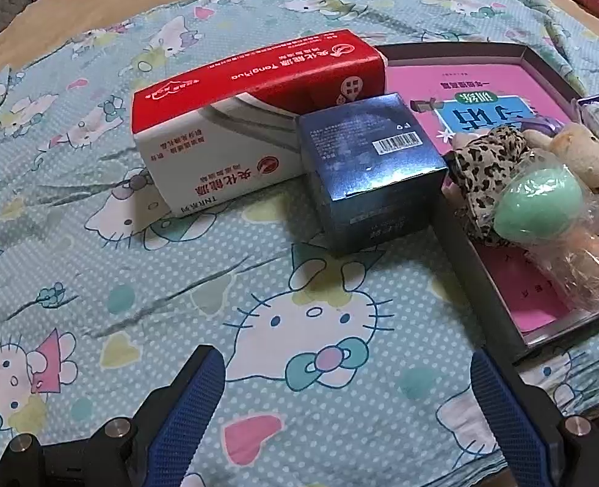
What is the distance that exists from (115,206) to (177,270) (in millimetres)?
96

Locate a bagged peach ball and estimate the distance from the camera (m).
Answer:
(583, 259), 0.183 m

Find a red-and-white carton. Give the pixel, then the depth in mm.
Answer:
(243, 127), 234 mm

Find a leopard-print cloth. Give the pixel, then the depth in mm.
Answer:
(489, 163), 201 mm

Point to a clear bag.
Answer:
[537,201]

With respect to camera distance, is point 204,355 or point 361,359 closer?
point 204,355

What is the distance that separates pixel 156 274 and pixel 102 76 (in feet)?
1.080

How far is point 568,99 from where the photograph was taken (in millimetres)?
305

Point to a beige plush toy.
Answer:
(577, 148)

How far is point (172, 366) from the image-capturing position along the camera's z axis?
0.704 feet

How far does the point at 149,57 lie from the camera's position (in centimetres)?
41.1

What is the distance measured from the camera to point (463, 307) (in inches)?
8.83

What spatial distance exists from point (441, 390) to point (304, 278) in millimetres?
112

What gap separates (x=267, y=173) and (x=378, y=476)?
21.4cm

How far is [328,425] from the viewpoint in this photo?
190 millimetres

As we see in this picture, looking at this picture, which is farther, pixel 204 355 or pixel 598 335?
pixel 598 335

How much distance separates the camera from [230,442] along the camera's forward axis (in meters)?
0.188

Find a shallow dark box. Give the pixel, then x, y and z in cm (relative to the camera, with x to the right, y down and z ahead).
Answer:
(483, 274), at (10.7, 1.8, 20.0)

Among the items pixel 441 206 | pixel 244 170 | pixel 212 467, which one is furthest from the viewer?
pixel 244 170

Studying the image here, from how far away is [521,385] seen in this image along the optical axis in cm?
8.1

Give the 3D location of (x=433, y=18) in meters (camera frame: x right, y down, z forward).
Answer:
(0.177, -0.320, 0.434)

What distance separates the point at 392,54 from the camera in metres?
0.335

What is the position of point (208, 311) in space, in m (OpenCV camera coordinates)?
(-0.060, 0.044, 0.237)
